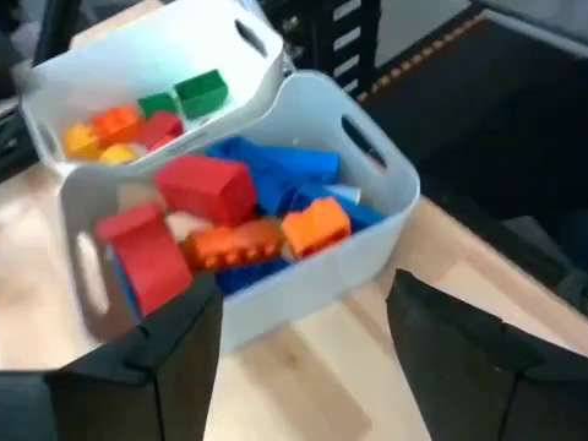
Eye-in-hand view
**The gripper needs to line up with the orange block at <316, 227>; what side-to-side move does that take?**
Right: 1.8 cm

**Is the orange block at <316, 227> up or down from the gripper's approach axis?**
Down

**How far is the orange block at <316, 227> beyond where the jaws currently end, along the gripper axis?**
Approximately 12.0 cm

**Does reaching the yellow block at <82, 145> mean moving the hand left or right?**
Left

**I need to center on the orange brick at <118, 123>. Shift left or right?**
Left

